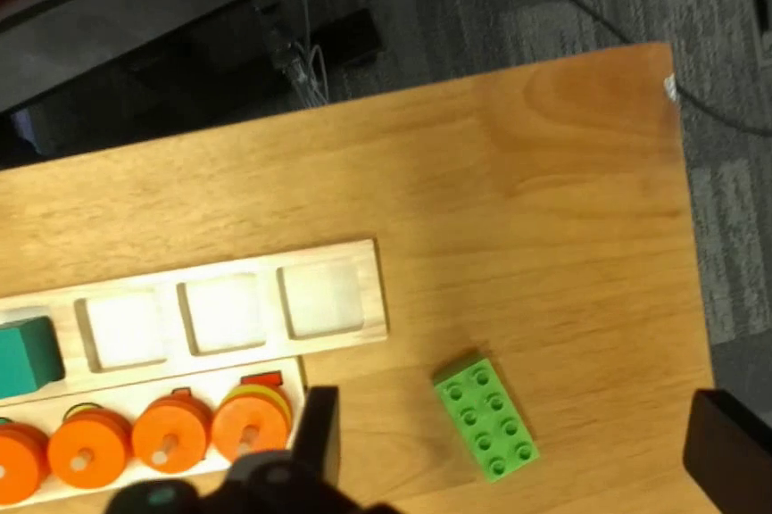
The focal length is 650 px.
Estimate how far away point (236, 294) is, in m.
0.34
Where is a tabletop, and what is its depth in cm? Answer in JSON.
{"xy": [577, 196], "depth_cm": 35.2}
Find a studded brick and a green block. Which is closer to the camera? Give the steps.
Studded brick: at (485, 418), depth ≈ 34.7 cm
Green block: at (13, 359), depth ≈ 30.3 cm
Depths: 30.3 < 34.7
Closer: green block
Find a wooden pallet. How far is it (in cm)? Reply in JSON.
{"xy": [222, 311], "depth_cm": 34.1}
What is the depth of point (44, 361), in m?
0.32
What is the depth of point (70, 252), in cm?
33.2
